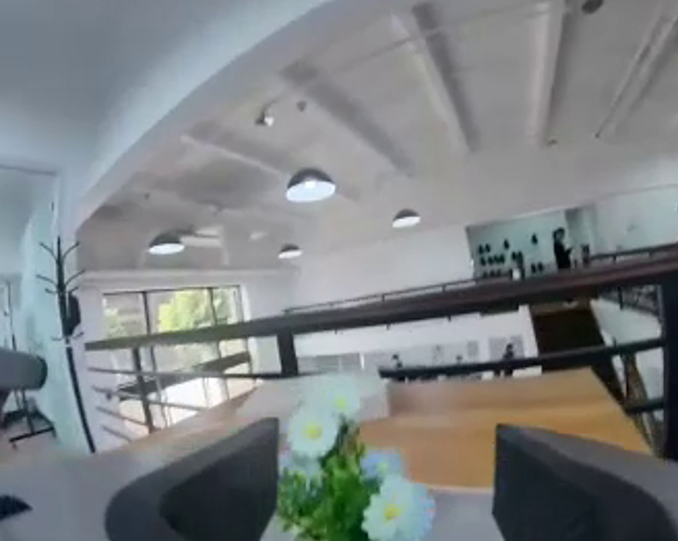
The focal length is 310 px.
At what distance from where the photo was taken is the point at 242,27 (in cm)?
132.9

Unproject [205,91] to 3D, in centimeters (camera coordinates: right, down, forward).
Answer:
(-74.1, -95.6, 153.1)

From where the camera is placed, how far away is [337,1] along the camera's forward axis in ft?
3.489

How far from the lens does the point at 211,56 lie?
4.725ft

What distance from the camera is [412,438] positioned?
19.53 inches

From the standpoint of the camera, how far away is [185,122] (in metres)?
1.761

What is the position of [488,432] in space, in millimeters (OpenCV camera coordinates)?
(247, 278, 452)

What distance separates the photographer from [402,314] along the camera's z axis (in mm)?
958

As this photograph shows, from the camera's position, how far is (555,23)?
2400mm

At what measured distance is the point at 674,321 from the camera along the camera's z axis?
0.537 metres

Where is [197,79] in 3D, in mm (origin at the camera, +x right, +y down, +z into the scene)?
(-783, -1013, 1490)

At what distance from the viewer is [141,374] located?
1.969 m
